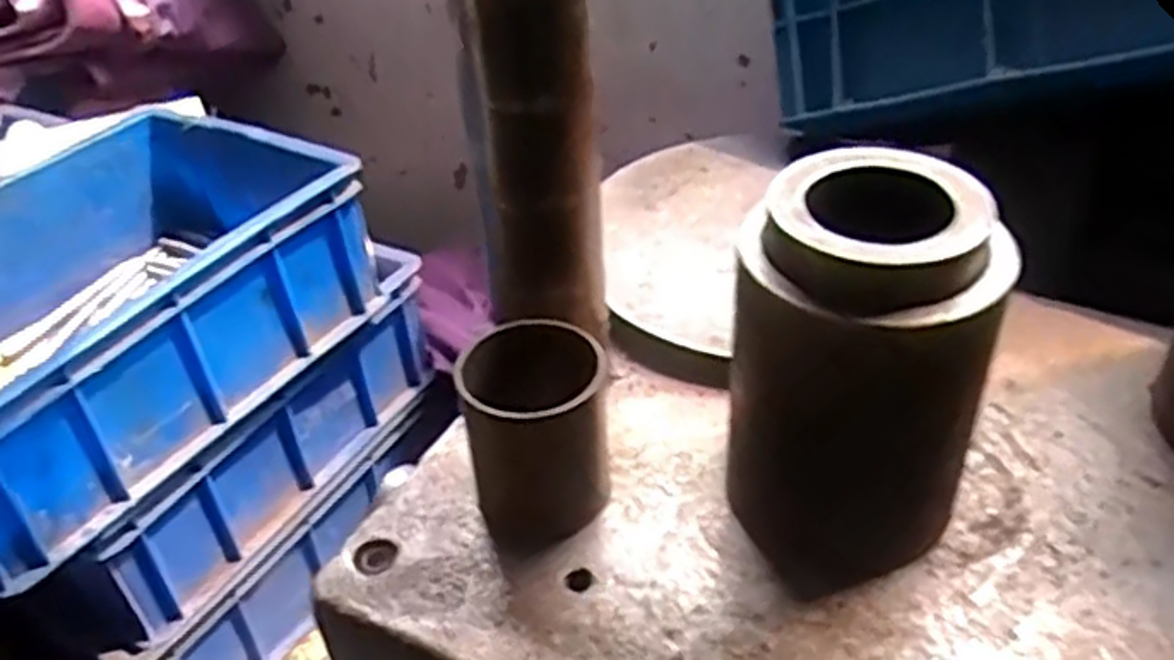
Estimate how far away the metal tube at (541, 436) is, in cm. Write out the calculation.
Opposite edges: (532, 319), (532, 552)
Real span ≈ 11.6 cm
Span in pixels = 552 − 319 = 233 px
Focal length ≈ 1000 px
Distance from the camera = focal length × real span / span in pixels = 1000 × 11.6 / 233 = 49.8 cm
